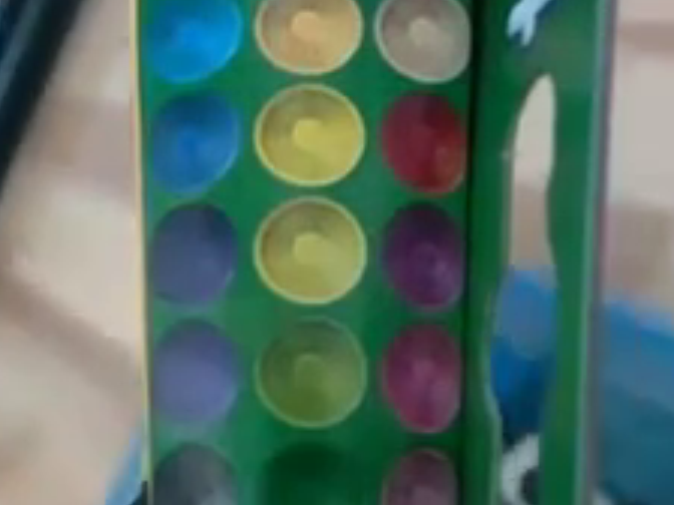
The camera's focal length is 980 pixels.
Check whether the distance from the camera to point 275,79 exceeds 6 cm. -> yes
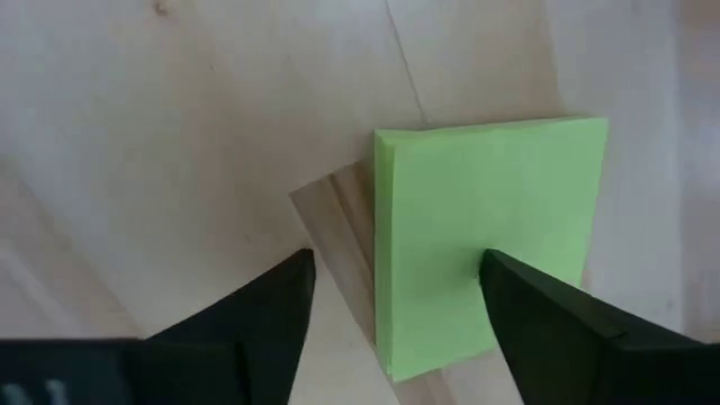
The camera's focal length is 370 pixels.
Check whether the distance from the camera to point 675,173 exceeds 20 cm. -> no
